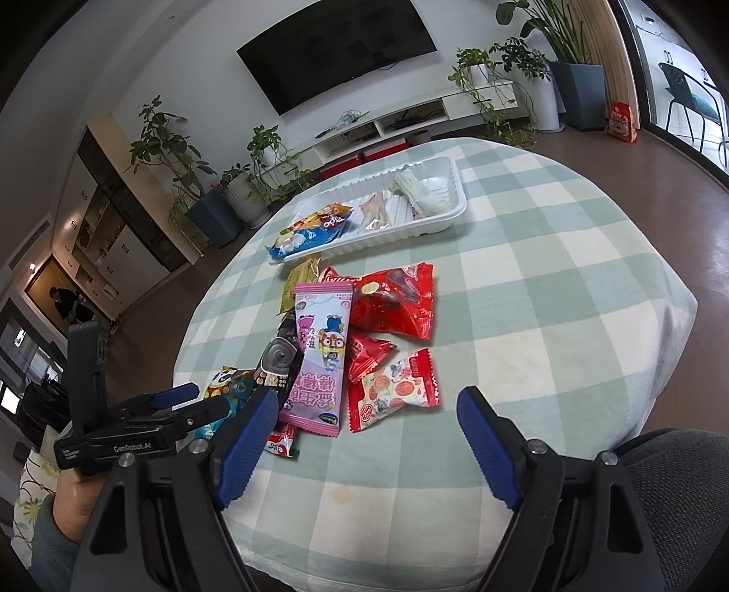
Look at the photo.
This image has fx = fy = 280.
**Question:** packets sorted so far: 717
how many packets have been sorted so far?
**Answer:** 717 packets

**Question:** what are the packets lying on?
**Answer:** They're on a table covered with a pale green and white checked tablecloth.

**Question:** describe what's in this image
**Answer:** A two-jawed gripper faces a pile of colorful snack packets and a white tray on a cloth-covered table, with a TV and potted plants in the background.

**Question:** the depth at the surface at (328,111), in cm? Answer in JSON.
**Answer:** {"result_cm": 178.3}

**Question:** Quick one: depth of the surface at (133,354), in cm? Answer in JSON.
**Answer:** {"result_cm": 213.7}

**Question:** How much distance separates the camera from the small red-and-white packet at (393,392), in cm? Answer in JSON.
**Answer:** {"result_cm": 18.1}

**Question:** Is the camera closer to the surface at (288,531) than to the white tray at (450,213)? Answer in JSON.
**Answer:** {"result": true}

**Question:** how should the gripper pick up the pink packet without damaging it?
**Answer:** Pinch it gently so the wrapper doesn't tear and the contents don't get crushed.

